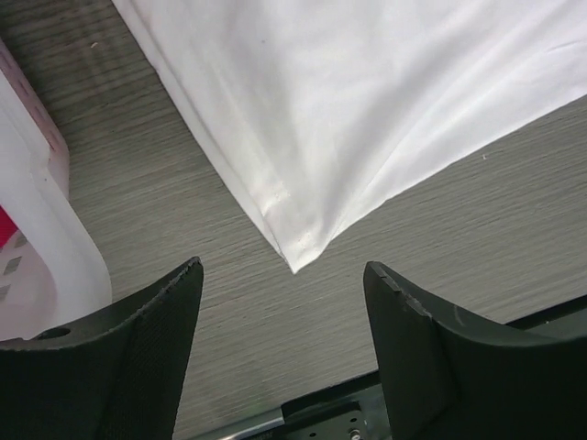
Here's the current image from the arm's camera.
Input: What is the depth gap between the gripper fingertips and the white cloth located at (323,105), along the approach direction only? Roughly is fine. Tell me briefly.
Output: Roughly 87 mm.
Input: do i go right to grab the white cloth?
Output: Yes.
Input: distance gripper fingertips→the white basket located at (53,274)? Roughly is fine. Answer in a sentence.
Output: I'd put it at 82 mm.
